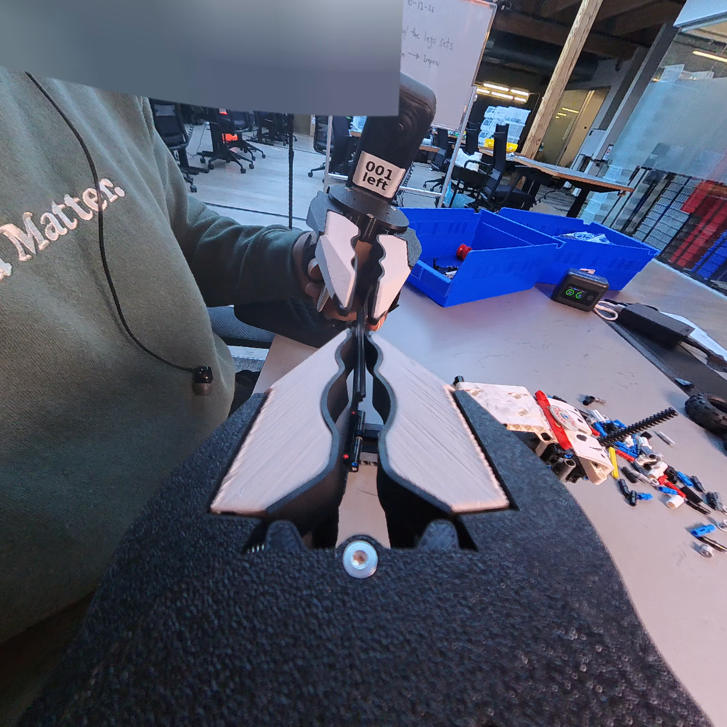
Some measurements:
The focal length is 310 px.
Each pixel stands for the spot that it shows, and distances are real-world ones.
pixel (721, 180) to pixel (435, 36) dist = 391.7 cm.
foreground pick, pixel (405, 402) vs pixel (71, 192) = Pixel (405, 402).
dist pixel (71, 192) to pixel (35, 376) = 10.6 cm.
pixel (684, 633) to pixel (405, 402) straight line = 28.8 cm.
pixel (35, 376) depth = 14.1 cm.
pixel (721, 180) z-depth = 342.8 cm.
